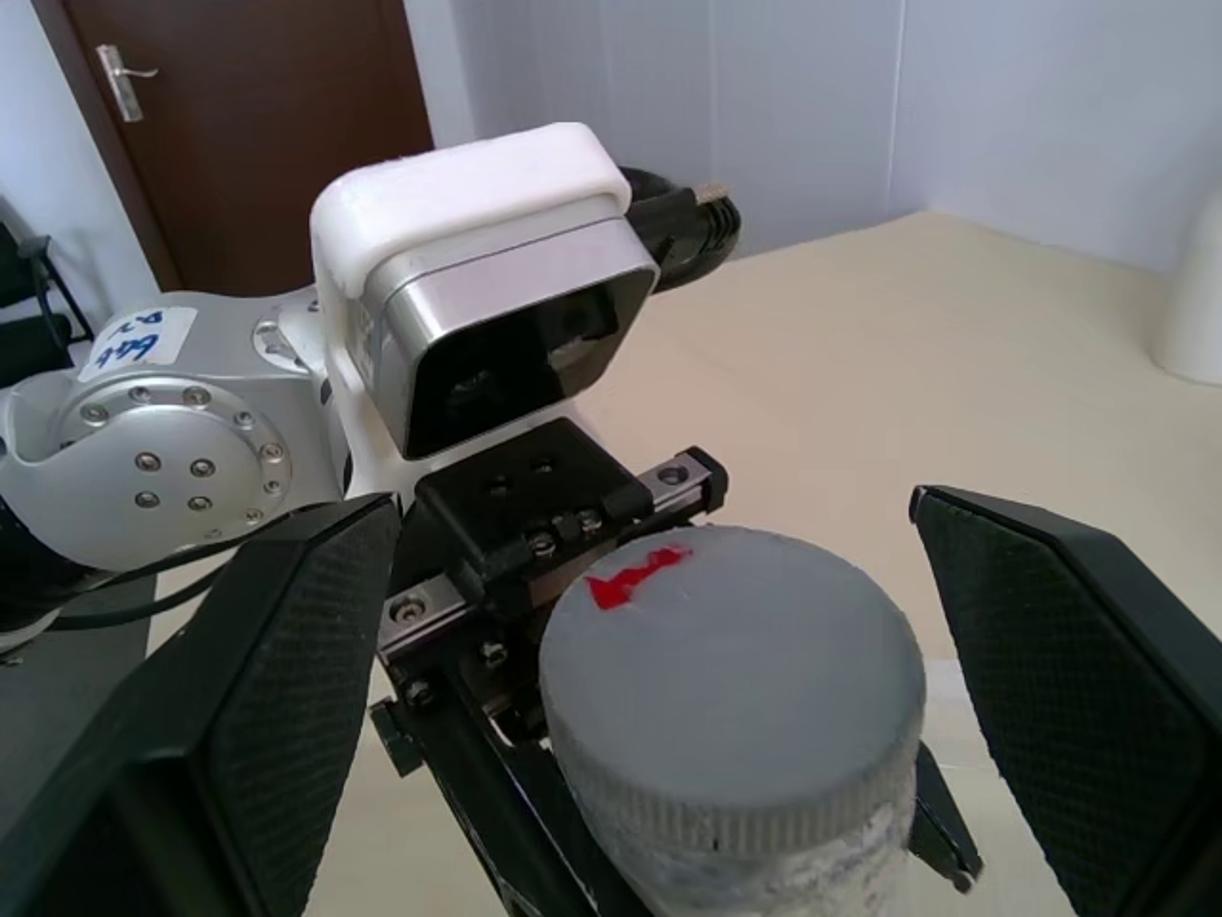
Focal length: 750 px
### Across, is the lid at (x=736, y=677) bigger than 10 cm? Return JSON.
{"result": false}

